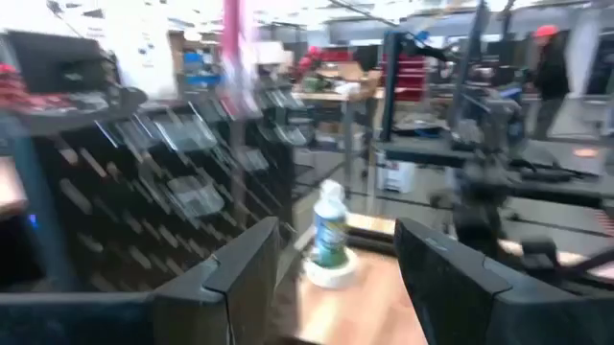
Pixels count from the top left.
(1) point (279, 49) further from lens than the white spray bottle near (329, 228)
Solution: Yep.
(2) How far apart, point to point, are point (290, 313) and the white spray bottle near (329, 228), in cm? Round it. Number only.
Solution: 20
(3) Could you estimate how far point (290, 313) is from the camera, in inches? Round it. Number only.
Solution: 19
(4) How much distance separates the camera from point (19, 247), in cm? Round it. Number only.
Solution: 196
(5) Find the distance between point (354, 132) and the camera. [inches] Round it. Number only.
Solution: 129
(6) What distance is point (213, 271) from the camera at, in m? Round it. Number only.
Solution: 0.07
